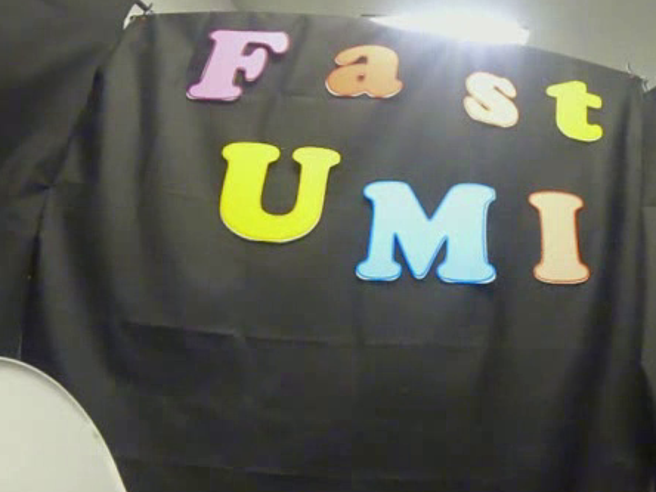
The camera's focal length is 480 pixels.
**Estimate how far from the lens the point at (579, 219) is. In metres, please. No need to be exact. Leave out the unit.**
1.3

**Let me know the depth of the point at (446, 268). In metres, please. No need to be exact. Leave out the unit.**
1.3

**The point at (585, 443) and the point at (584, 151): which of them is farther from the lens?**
point at (584, 151)

